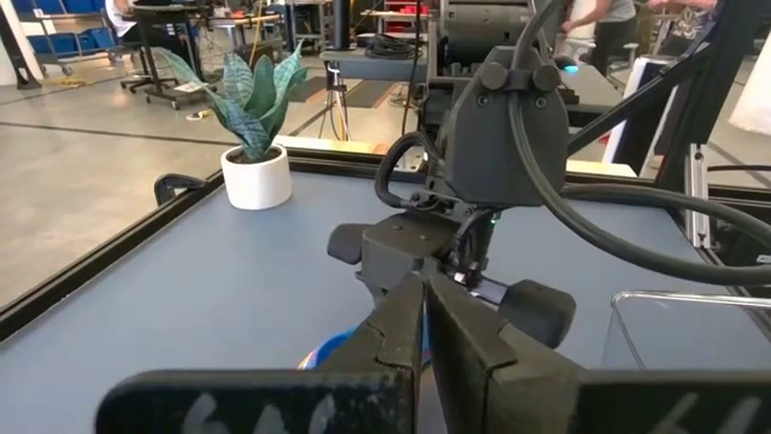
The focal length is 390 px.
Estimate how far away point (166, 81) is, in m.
4.707
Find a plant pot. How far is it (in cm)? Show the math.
Pixel: (258, 181)
Edges: (224, 179), (289, 175)
Span in pixels = √((289 - 224)² + (179 - 175)²) = 65 px
Physical span ≈ 9.7 cm
Distance = focal length · physical span / span in pixels = 390 · 9.7 / 65 = 58.2 cm
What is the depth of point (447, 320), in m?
0.080
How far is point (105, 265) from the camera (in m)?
0.479
